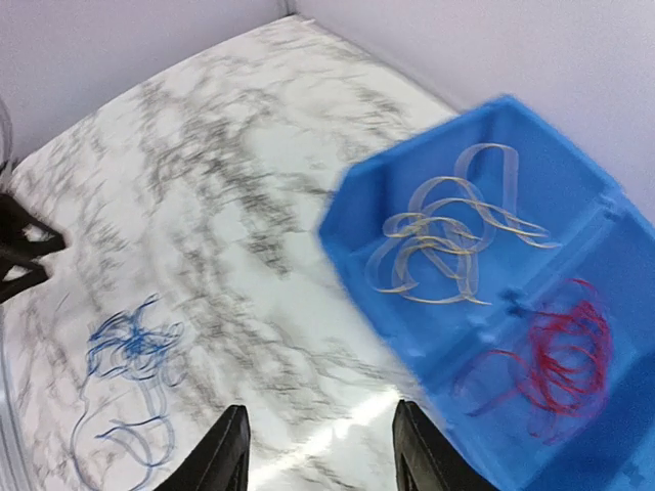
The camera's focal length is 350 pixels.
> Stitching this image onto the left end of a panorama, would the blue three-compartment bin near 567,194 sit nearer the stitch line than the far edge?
yes
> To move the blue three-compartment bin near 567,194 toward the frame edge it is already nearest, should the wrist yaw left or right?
left
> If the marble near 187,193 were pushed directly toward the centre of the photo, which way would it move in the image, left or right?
right
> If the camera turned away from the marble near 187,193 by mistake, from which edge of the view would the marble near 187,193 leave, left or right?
left
